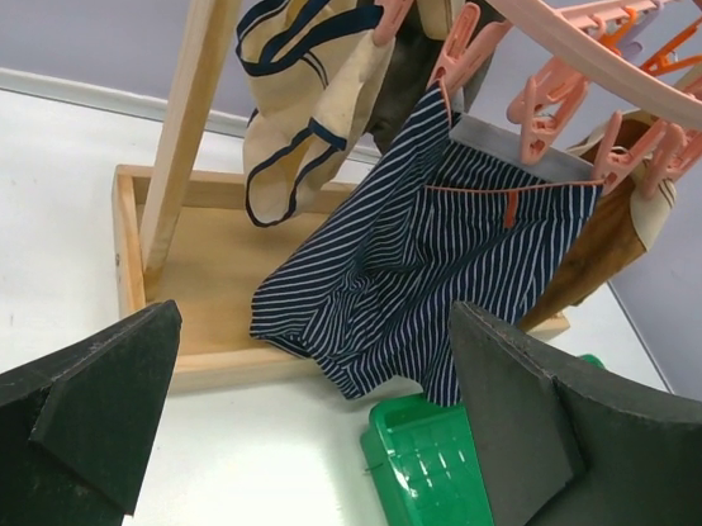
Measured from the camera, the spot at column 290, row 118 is 40.2cm away.
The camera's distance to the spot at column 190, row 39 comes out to 29.4cm.
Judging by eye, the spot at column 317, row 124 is 35.0cm from the camera.
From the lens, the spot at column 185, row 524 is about 39.5cm away.
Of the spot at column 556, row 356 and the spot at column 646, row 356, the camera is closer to the spot at column 556, row 356.
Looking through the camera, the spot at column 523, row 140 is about 29.4cm away.
